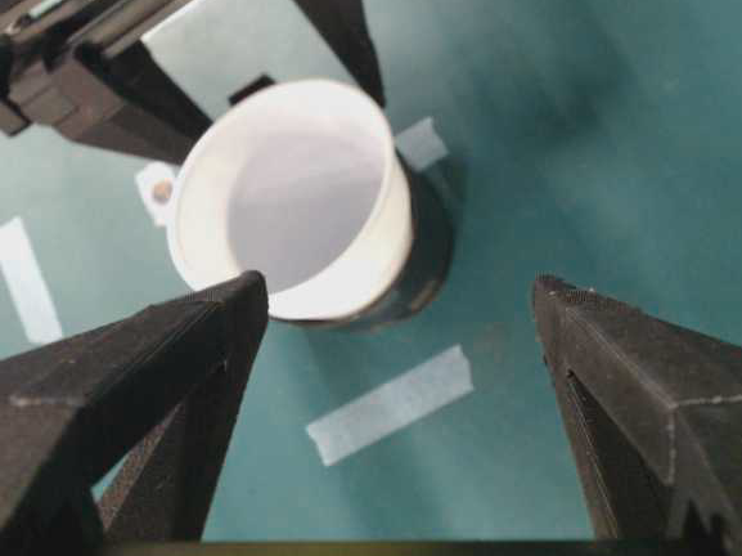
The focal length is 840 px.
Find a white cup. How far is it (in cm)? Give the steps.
Position in the image: (292, 192)
Edges: (171, 200), (410, 200)
Span in the image = 410 - 171 = 239 px
True span: about 7.8 cm
Depth = focal length * true span / span in the image = 840 * 7.8 / 239 = 27.4 cm
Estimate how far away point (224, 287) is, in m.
0.140
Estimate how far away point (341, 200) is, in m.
0.275
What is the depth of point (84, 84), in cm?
24.9
